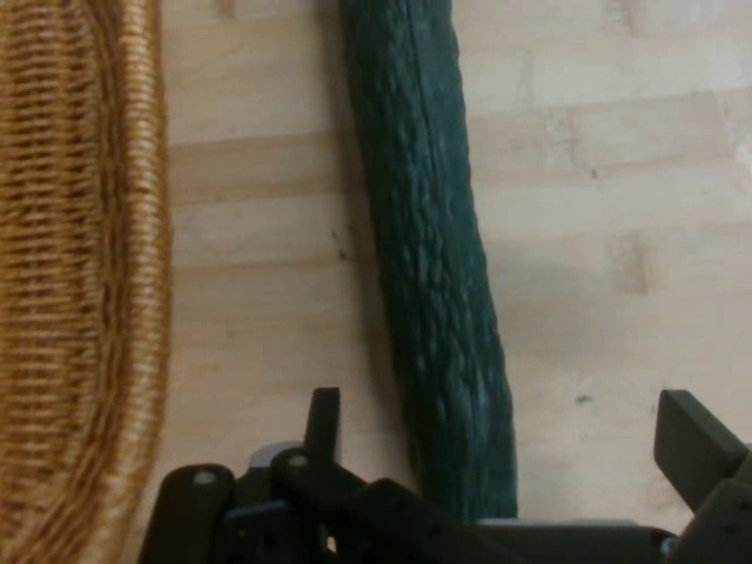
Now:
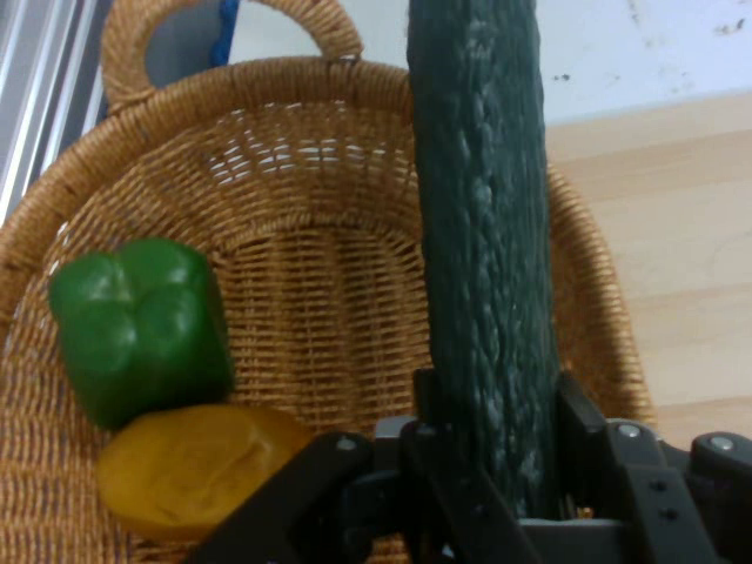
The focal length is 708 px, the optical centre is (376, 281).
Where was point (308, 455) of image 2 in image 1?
on the gripper
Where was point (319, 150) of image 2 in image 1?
out of view
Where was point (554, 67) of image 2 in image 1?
out of view
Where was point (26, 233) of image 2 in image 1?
out of view
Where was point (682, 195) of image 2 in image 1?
out of view
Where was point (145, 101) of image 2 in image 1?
out of view
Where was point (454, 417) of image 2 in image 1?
moved
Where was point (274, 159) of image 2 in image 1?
out of view
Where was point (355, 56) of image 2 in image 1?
out of view
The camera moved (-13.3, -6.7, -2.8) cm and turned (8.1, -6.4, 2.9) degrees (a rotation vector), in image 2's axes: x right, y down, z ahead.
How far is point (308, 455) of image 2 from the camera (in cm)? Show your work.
In image 1: it moves with the camera, so can't triangulate
Depth by eye ~ 12.9 cm
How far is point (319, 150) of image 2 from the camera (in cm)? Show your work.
In image 1: out of view, so can't triangulate
Depth by eye ~ 33.2 cm
